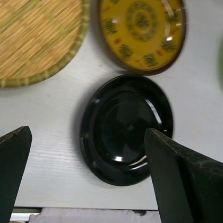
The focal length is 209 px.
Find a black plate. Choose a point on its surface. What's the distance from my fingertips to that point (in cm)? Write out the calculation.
Where the fingertips would meet: at (86, 132), depth ≈ 14.9 cm
Black plate: at (126, 128), depth ≈ 28.9 cm
Ahead = object depth − fingertip depth = 28.9 − 14.9 = 14.0 cm
Right of the fingertips ≈ 5.0 cm
Down from the fingertips ≈ 1.0 cm
Distance = √(ahead² + right² + down²) = √(14.0² + 5.0² + 1.0²) = 14.9 cm
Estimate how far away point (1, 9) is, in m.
0.210
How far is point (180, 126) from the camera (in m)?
0.341
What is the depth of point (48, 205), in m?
0.256
